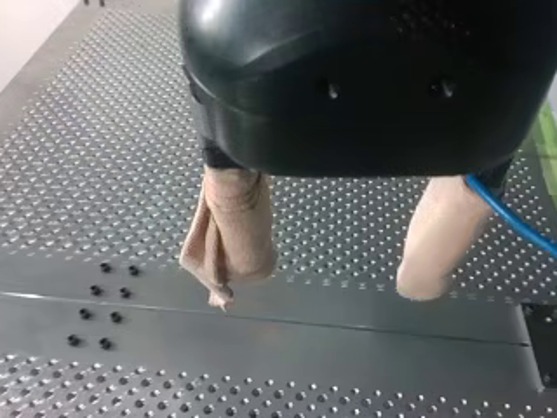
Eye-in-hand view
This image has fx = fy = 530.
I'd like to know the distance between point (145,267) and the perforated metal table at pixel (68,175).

0.191 m

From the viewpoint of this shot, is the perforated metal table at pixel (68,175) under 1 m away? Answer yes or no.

Yes

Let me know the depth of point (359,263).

0.593 m

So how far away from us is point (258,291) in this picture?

0.560 m

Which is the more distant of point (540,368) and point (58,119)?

Point (58,119)

